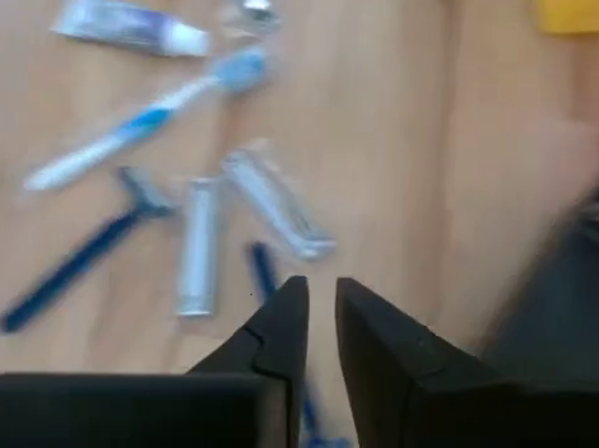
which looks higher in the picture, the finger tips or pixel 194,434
In the picture, the finger tips appear higher than pixel 194,434.
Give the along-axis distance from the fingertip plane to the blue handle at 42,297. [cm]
That'd be 10.0 centimetres.
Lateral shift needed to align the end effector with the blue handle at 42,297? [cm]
Something like 14.6 centimetres to the left.
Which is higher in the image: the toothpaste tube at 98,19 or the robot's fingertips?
In the image, the toothpaste tube at 98,19 appears higher than the robot's fingertips.
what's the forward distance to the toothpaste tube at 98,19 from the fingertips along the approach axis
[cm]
Roughly 19.1 centimetres ahead of the tips.
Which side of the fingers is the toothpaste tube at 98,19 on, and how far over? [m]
That's 0.132 metres to the left.
